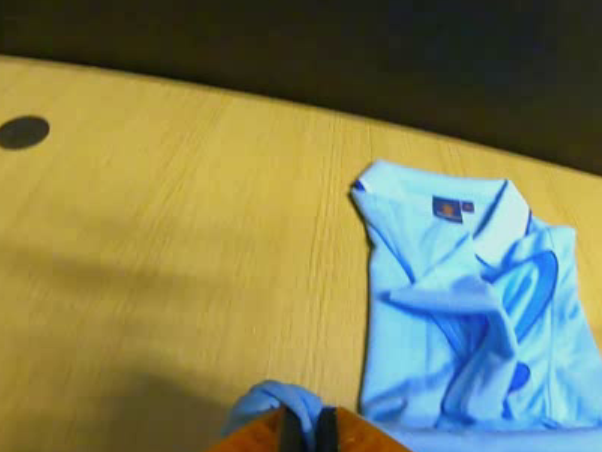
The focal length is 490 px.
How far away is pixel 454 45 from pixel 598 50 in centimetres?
13.1

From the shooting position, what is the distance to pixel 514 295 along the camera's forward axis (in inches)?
12.81

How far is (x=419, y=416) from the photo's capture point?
24.6cm

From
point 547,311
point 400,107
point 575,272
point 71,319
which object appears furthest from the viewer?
point 400,107

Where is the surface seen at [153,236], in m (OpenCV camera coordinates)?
(-0.107, 0.010, 0.339)

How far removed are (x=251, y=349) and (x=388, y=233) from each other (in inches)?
6.13

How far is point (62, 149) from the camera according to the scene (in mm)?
388

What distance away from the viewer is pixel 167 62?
44.7 centimetres

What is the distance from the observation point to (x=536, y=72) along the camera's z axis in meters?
0.372

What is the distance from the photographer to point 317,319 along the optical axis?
1.015 ft

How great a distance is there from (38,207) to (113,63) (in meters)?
0.221

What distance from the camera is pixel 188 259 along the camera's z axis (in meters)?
0.329

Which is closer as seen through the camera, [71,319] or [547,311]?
[71,319]

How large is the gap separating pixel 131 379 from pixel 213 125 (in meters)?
0.294

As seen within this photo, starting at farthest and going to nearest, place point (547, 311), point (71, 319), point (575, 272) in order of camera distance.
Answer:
point (575, 272) → point (547, 311) → point (71, 319)

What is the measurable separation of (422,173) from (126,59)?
330 millimetres

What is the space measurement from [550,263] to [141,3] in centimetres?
41.6

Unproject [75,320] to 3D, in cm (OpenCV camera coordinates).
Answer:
(-14.1, 6.9, 27.3)

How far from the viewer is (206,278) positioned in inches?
12.56

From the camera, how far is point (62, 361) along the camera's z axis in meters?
0.251

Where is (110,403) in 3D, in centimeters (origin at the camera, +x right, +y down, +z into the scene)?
(-10.7, 11.4, 23.9)

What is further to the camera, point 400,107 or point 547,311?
point 400,107
